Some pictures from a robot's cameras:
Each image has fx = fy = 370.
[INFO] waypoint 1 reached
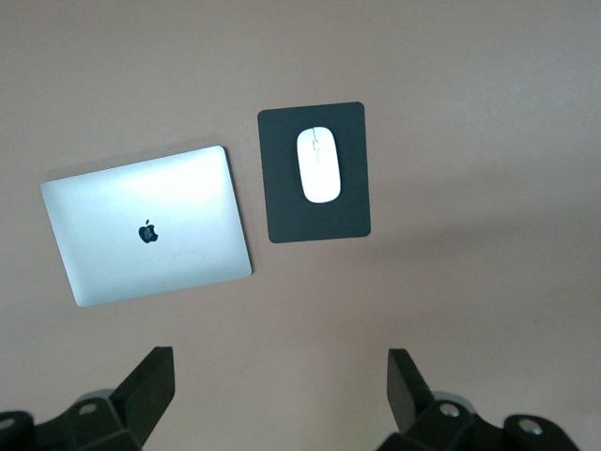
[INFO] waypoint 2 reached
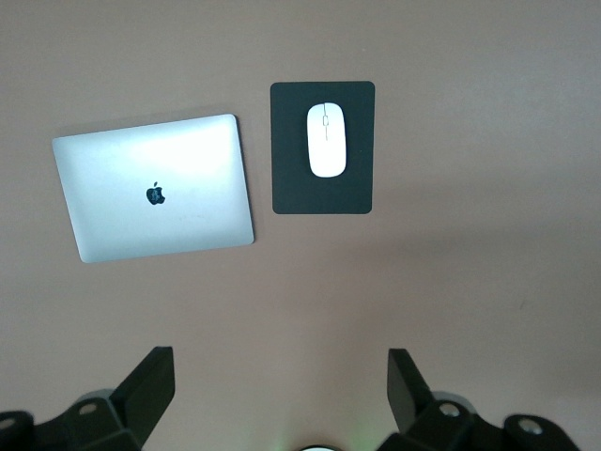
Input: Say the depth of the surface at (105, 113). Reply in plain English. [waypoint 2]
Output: Looking through the camera, the surface at (105, 113) is about 58.1 cm away.
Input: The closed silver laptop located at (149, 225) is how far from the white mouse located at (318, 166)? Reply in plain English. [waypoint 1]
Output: Straight-line distance, the white mouse located at (318, 166) to the closed silver laptop located at (149, 225): 28.7 cm.
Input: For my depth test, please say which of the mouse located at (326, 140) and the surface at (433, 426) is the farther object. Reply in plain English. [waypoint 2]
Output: Of the mouse located at (326, 140) and the surface at (433, 426), the one farther from the camera is the mouse located at (326, 140).
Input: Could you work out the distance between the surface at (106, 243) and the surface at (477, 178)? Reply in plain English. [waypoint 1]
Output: From the surface at (106, 243) to the surface at (477, 178) it is 60.3 cm.
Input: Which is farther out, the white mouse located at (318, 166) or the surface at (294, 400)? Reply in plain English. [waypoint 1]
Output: Given the white mouse located at (318, 166) and the surface at (294, 400), the farther one from the lens is the surface at (294, 400).
